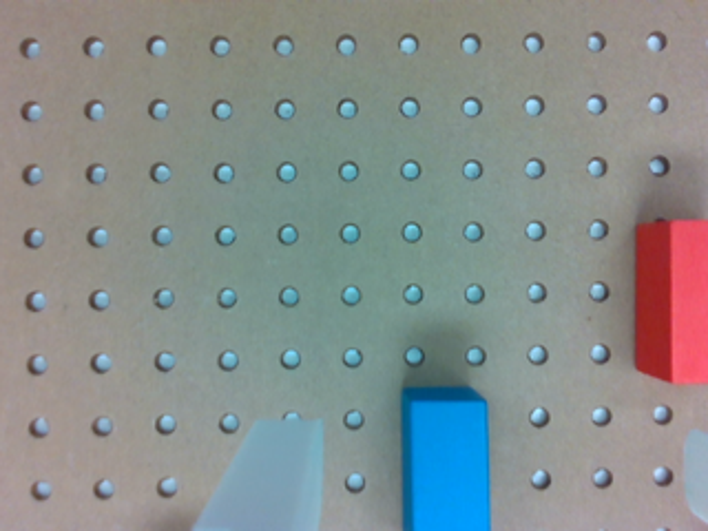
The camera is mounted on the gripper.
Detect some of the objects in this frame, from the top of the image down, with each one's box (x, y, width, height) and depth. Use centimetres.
red block: [635, 221, 73, 162]; 25.0 cm
blue block: [403, 387, 88, 144]; 24.8 cm

